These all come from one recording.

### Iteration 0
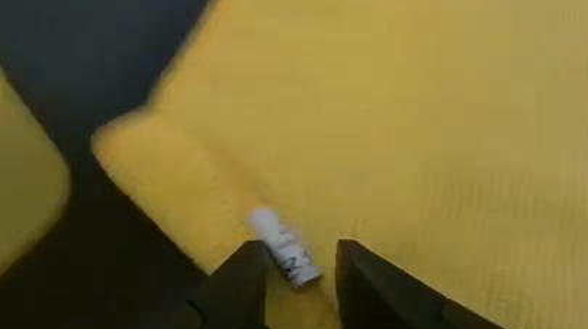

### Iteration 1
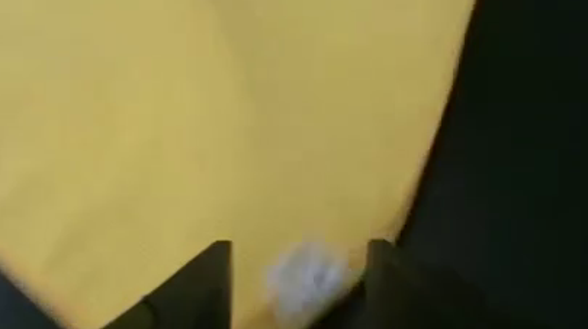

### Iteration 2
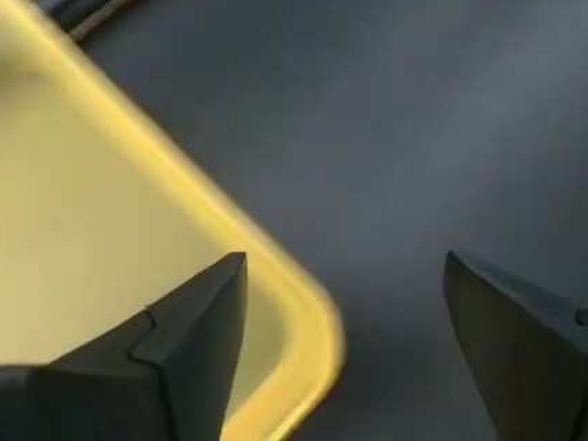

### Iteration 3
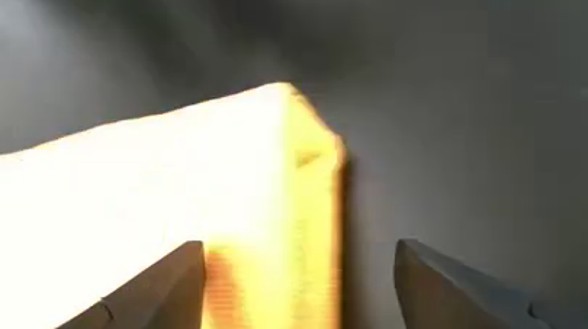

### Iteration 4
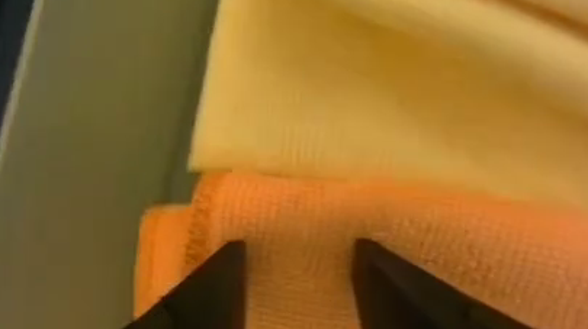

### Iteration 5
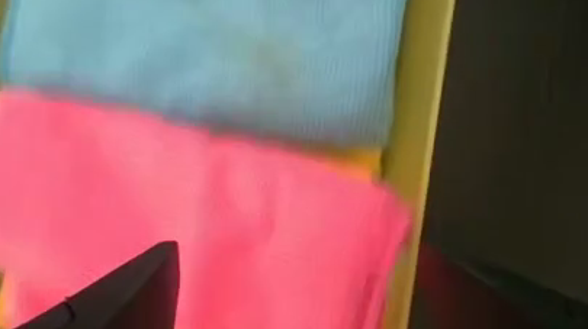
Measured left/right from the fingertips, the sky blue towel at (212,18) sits 3 cm to the left.
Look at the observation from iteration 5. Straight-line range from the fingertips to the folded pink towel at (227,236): 6 cm.
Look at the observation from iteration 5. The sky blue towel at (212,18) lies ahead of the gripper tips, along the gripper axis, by 9 cm.
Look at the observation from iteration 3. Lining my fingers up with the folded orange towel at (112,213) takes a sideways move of 5 cm to the left.
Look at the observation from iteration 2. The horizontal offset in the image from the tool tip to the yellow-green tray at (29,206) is 12 cm to the left.
